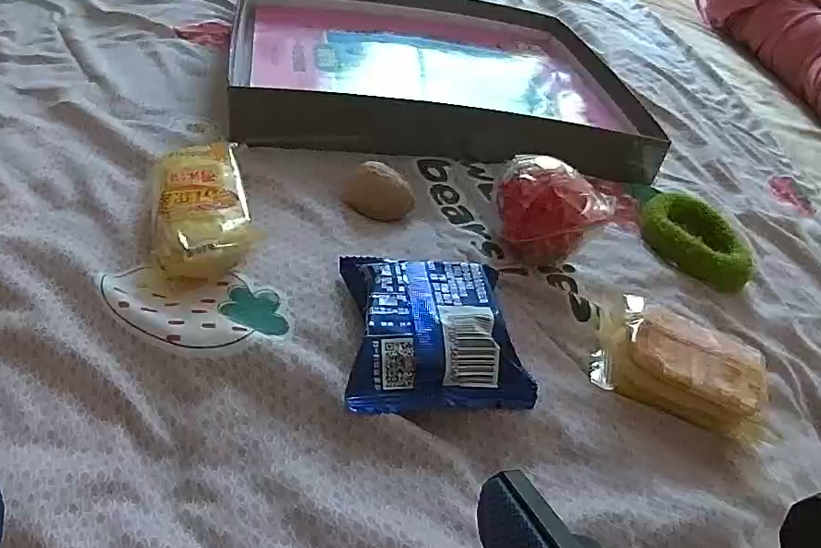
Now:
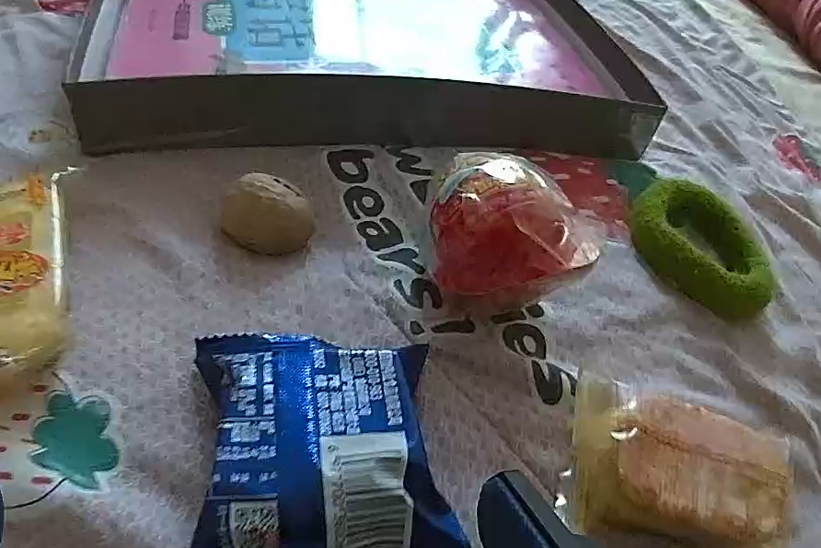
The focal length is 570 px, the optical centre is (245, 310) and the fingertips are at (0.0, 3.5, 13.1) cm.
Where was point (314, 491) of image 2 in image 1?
[436, 333]
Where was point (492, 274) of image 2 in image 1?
[541, 228]
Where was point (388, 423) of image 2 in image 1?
[479, 301]
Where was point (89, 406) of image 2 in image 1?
[263, 296]
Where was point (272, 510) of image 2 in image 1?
[410, 343]
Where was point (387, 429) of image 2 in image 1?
[479, 304]
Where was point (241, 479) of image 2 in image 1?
[388, 324]
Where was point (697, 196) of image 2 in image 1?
[693, 206]
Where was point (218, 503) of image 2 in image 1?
[372, 339]
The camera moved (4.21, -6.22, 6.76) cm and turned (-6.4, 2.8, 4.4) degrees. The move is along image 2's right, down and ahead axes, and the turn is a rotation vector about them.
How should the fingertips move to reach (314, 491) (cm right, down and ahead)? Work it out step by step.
In image 1: (436, 333)
Lens distortion: small
Without the rotation = (436, 333) rotated by (6.4, -2.8, -4.4) degrees = (405, 256)
Parallax in y = 256 - 491 = -235 px
Pixels from centre = 256 - 310 = -54 px
Depth = (focal length * move down - pixels from centre * move ahead) / parallax = (570 * (-6.22) - (-54) * 6.76) / (-235) = (-3545.4 - (-365.04)) / (-235) = -3180.36 / (-235) = 13.5 cm
Right of the camera = (x - centre x) * depth / focal length = (314 - 245) * 13.5 / 570 = 1.6 cm
Down from the camera = (y - centre y) * depth / focal length = (491 - 310) * 13.5 / 570 = 4.3 cm
Offset = (right, down, depth) - fingertips = (1.6, 4.3, 13.5) - (0.0, 3.5, 13.1) = (1.6, 0.8, 0.4) cm
If I closed now, would that point be between the fingertips? maybe
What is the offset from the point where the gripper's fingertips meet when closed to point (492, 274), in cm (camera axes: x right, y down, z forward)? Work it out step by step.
In image 1: (541, 228)
Lens distortion: too large to triangulate
Depth ≈ 16.2 cm
Right of the camera ≈ 7.5 cm
Down from the camera ≈ -1.1 cm
Offset = (right, down, depth) - fingertips = (7.5, -1.1, 16.2) - (0.0, 3.5, 13.1) = (7.5, -4.6, 3.1) cm
If I closed now, would that point be between the fingertips? no
